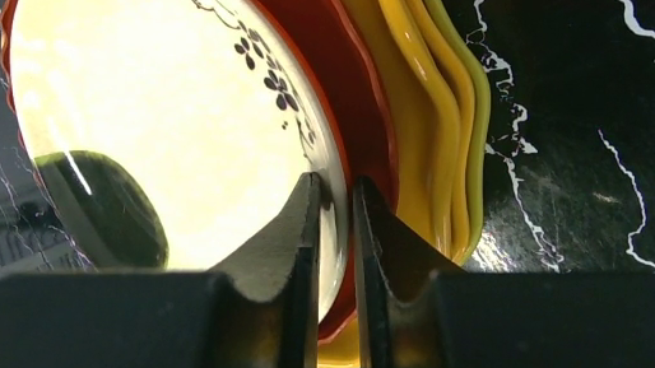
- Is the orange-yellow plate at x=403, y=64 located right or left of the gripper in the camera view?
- Right
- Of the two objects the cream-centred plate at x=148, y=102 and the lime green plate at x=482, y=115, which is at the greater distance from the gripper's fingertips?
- The cream-centred plate
